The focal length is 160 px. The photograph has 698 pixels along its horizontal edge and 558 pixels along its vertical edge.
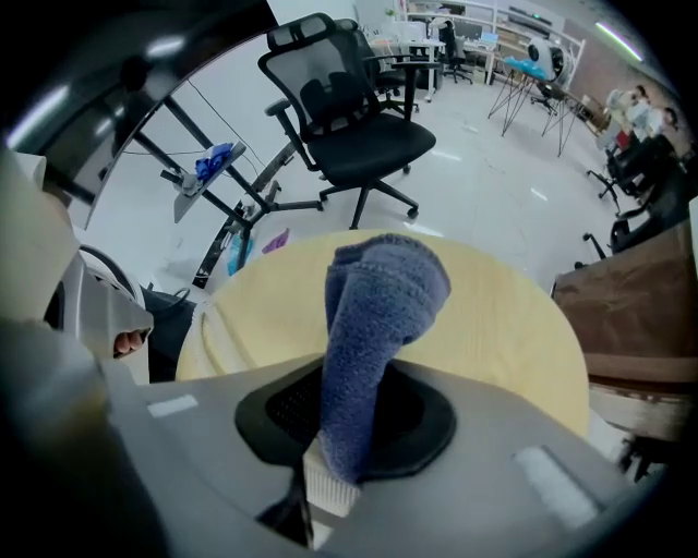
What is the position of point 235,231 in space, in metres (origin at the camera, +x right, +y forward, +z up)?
(-0.937, 1.142, 0.337)

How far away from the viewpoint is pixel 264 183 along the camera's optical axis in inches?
50.26

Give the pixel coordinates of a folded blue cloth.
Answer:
[376, 315]

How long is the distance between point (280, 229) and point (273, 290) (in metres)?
1.079

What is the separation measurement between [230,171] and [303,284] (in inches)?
39.57

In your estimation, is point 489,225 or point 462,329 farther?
point 489,225

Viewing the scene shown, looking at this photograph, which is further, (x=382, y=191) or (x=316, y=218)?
(x=316, y=218)

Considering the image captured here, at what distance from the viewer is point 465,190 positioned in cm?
91.1

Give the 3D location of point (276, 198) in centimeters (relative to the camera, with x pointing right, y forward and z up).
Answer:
(-60.9, 120.2, 60.7)

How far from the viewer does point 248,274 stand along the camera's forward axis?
7.01 inches

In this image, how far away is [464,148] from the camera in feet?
3.350

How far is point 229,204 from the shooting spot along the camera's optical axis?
3.482ft

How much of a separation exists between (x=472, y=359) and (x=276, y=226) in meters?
1.275

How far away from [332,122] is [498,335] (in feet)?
3.621

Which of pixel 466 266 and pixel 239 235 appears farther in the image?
pixel 239 235

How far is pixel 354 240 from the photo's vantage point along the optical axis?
16.1 cm

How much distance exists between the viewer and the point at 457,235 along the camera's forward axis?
0.837 metres

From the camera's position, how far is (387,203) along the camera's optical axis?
38.98 inches
